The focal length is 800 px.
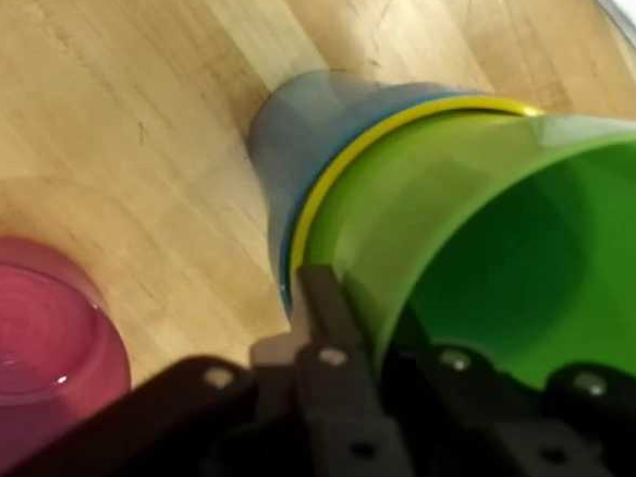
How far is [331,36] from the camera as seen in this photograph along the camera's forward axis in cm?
34.1

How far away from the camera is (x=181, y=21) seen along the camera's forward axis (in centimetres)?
32.6

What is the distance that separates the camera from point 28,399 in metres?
0.389

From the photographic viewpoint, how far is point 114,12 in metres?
0.319

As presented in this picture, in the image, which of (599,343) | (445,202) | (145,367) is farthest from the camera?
(145,367)

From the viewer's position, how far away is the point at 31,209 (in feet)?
1.150

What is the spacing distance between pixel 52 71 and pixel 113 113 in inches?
1.22

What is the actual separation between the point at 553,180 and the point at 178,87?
17.2 centimetres

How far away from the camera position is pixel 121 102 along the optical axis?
33.6 cm

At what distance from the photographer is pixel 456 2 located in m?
0.344

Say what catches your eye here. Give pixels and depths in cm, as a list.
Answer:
- pink bowl [7,337]: 37.3 cm

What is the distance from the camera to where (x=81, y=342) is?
382mm

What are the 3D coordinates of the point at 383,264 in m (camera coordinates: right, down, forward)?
(0.012, 0.005, 0.150)

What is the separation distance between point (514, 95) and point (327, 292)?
24.1 centimetres

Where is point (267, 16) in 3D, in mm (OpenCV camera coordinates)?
(-21, -92, 332)

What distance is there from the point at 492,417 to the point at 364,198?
72 mm

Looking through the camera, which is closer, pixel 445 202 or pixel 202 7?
pixel 445 202

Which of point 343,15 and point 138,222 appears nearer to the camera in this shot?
point 343,15
